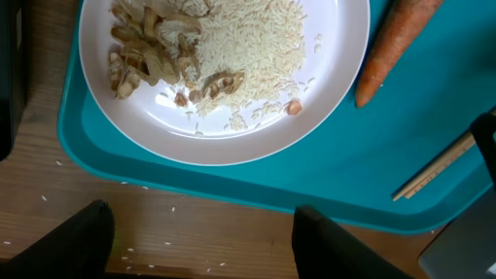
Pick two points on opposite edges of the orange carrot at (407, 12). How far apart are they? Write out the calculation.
True size ≈ 2.4 cm
Opposite edges: (393, 4), (426, 23)
Size in the image = √((426 − 393)² + (23 − 4)²) = 38 px
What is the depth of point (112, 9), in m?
0.193
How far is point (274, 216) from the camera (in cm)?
33.3
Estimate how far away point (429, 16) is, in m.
0.201
